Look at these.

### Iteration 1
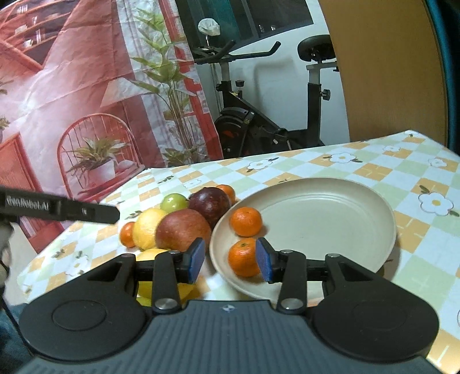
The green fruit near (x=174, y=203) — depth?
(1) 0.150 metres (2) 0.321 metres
2
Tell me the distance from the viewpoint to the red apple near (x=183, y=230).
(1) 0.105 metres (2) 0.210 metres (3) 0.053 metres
2
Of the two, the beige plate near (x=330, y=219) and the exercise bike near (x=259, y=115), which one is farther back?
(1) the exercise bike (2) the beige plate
1

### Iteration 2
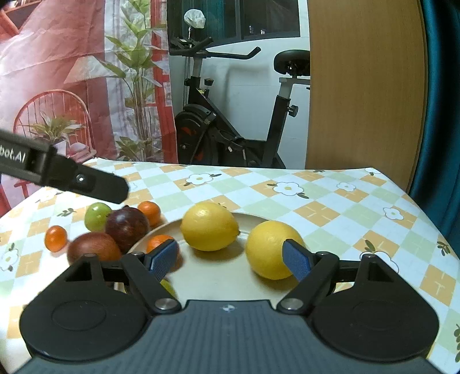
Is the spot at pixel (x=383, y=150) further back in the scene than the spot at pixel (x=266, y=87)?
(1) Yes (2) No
2
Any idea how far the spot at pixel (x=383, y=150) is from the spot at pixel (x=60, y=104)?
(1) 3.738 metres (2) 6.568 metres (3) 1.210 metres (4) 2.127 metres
3
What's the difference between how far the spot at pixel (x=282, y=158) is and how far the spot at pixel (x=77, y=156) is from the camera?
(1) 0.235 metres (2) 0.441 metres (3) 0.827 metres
2
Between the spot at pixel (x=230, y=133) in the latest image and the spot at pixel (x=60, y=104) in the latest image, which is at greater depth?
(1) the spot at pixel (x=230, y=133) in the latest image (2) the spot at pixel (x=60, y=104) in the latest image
1
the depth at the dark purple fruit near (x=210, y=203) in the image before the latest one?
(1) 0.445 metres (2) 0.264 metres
2
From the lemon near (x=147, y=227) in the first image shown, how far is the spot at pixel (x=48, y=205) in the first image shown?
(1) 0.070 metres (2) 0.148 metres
2
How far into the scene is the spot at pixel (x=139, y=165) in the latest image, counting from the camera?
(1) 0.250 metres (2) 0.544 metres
2
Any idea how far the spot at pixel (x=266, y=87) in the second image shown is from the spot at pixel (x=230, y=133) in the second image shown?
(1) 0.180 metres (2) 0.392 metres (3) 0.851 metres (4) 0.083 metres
2
